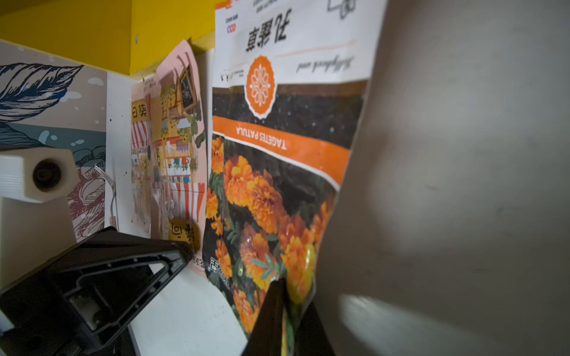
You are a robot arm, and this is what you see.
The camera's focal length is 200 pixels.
what's the real distance the spot at pixel x=299, y=55 to the spot at pixel x=295, y=28
A rough figure will do.
1 centimeter
distance camera the spot at pixel x=452, y=116
A rough figure will do.
5 centimeters
what depth is the spot at pixel x=299, y=55 at
A rough figure will do.
7 centimeters
How much distance separates the camera from the spot at pixel x=337, y=29? A rough figure will do.
6 centimeters
Report the depth value at the spot at pixel x=300, y=163. A rough figure will do.
7 centimeters
Let me know the depth of the spot at pixel x=295, y=28. A rough figure will do.
7 centimeters
How far into the scene is the spot at pixel x=253, y=166, counting from the camera? A rough figure will do.
10 centimeters
How far does the camera sit from the spot at pixel x=382, y=252? A rough figure will do.
7 centimeters
